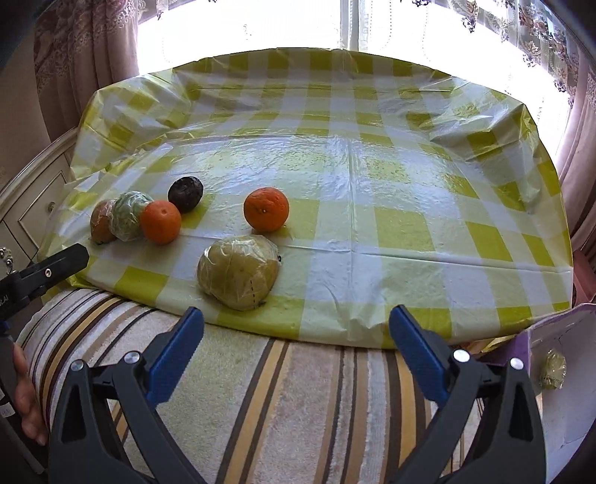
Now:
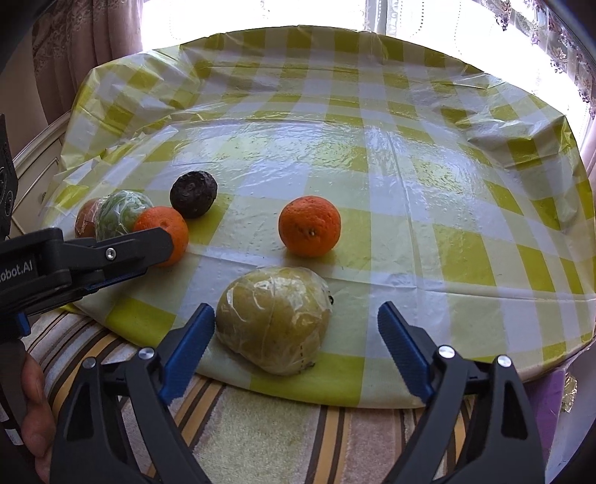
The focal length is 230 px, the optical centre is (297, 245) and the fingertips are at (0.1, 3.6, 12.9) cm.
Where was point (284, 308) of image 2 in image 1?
[239, 254]
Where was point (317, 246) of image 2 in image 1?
[268, 220]
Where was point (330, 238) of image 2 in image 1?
[278, 215]
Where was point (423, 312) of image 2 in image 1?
[356, 268]
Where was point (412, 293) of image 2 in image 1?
[346, 254]
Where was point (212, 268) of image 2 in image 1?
[198, 243]
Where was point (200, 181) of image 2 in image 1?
[190, 183]
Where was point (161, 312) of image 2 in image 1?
[158, 275]
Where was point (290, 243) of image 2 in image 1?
[251, 220]
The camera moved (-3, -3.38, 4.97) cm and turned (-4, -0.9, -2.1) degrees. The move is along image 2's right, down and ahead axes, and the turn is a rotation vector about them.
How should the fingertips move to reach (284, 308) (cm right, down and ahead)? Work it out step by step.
Match in image 1: (239, 254)
Lens distortion: small
With the camera's turn undone = (239, 254) rotated by (4, 0.9, 2.1) degrees = (243, 236)
Shift in y = 236 - 308 = -72 px
Pixels from centre = 236 - 245 = -9 px
Depth = (focal length * move down - pixels from centre * move ahead) / shift = (230 * (-3.38) - (-9) * 4.97) / (-72) = (-777.4 - (-44.73)) / (-72) = -732.67 / (-72) = 10.2 cm
Right of the camera = (x - centre x) * depth / focal length = (284 - 297) * 10.2 / 230 = -0.6 cm
Down from the camera = (y - centre y) * depth / focal length = (308 - 245) * 10.2 / 230 = 2.8 cm
Offset = (right, down, depth) - fingertips = (-0.6, 2.8, 10.2) - (0.1, 3.6, 12.9) = (-0.7, -0.8, -2.7) cm
Between the fingers? maybe
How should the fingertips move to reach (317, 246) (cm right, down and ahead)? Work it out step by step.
Match in image 1: (268, 220)
Lens distortion: small
With the camera's turn undone = (268, 220) rotated by (4, 0.9, 2.1) degrees = (273, 203)
Shift in x = 273 - 317 = -44 px
Pixels from centre = 273 - 297 = -24 px
Depth = (focal length * move right - pixels from centre * move ahead) / shift = (230 * (-3) - (-24) * 4.97) / (-44) = (-690 - (-119.28)) / (-44) = -570.72 / (-44) = 13.0 cm
Right of the camera = (x - centre x) * depth / focal length = (317 - 297) * 13.0 / 230 = 1.1 cm
Down from the camera = (y - centre y) * depth / focal length = (246 - 245) * 13.0 / 230 = 0.1 cm
Offset = (right, down, depth) - fingertips = (1.1, 0.1, 13.0) - (0.1, 3.6, 12.9) = (1.0, -3.5, 0.1) cm
Between the fingers? no
